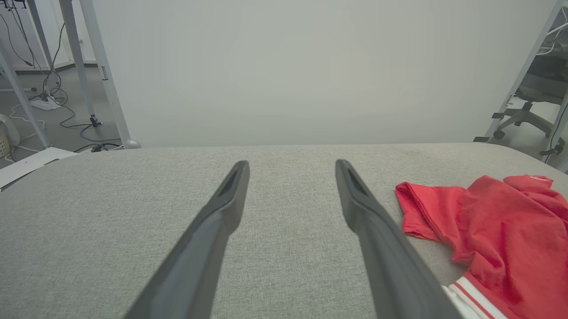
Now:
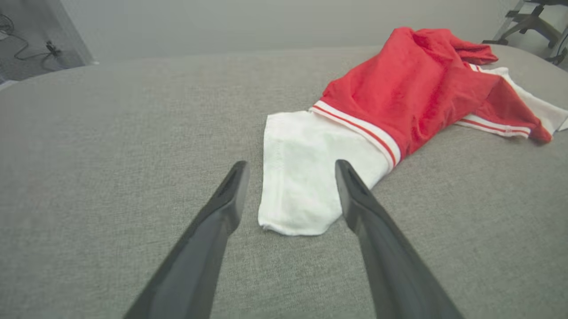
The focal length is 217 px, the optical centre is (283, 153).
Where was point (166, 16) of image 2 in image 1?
[199, 111]
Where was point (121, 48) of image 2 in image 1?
[156, 131]
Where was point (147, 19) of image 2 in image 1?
[183, 112]
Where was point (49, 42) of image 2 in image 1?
[92, 115]
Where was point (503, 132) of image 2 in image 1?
hidden
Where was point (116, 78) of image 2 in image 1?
[151, 165]
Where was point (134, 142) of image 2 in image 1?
[156, 228]
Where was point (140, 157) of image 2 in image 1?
[159, 243]
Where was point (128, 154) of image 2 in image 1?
[149, 239]
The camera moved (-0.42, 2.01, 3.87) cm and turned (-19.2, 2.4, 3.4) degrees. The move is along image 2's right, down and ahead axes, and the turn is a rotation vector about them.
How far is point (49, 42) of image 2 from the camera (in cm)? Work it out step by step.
Match in image 1: (92, 115)
Lens distortion: too large to triangulate
Depth ≈ 94.2 cm
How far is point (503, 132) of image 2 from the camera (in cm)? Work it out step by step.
Match in image 1: hidden, so can't triangulate
Depth ≈ 23.1 cm
